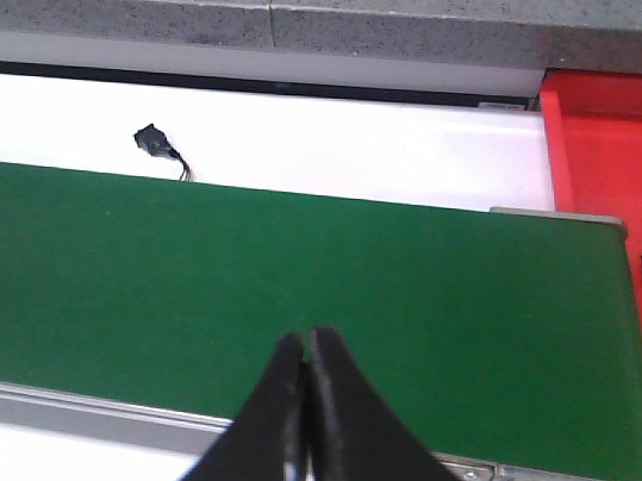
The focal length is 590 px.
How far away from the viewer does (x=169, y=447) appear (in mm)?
340

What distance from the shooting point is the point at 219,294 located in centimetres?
33.1

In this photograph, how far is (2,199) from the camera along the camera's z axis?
1.227ft

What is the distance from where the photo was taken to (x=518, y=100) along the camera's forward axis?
0.514m

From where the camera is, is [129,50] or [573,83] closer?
[573,83]

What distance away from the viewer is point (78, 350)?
313 millimetres

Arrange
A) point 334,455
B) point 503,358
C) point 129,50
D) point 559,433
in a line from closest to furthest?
point 334,455 < point 559,433 < point 503,358 < point 129,50

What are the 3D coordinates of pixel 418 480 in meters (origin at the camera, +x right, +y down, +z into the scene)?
(0.011, 0.026, 0.067)

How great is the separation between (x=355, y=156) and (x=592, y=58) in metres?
0.192

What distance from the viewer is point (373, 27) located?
1.483 feet

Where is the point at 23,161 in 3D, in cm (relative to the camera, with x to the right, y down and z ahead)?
(-25.1, -6.7, 48.9)

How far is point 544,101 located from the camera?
18.59 inches

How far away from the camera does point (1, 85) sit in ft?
1.804

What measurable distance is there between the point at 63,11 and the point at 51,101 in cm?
9.0

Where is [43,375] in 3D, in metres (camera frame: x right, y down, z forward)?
(-0.144, 0.070, 0.305)

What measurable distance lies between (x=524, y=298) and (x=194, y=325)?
0.180 meters

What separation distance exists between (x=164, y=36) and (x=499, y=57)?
0.273 meters

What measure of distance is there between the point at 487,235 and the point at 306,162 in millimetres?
183

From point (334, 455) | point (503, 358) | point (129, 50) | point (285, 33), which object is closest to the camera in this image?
point (334, 455)

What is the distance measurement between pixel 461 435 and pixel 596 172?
0.901ft

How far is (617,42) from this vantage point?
432mm

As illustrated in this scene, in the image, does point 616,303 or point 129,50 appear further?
point 129,50

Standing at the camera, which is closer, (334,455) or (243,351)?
(334,455)
